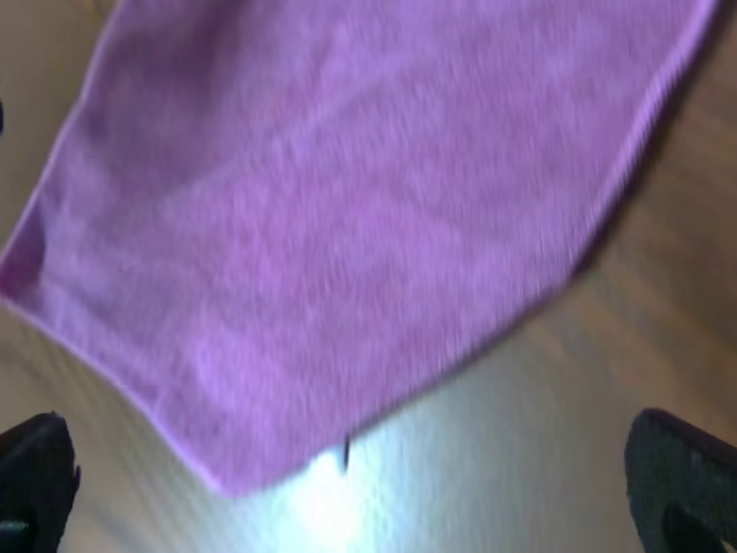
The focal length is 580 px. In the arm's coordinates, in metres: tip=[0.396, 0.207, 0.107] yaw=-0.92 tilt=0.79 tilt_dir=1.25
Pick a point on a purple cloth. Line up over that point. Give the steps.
Purple cloth: at (356, 129)
Spot straight below the gripper: (510, 411)
Gap right in the image ≈ -0.058 m
Gap up in the image ≈ 0.112 m
Image right, in the arm's axes = (cos(yaw), sin(yaw)) = (cos(-0.92), sin(-0.92)) = (0.606, -0.796)
Image up, in the arm's axes = (-sin(yaw), cos(yaw)) = (0.796, 0.606)
Move = gap right · image right + gap up · image up = -0.058 · (0.606, -0.796) + 0.112 · (0.796, 0.606) = (0.054, 0.114) m
Goal = tip + move = (0.396, 0.207) + (0.054, 0.114) = (0.450, 0.321) m
Distance to move = √(0.054² + 0.114²) = 0.126 m
Lined up before the move (within 0.02 m)? 0.126 ≥ 0.02, so no
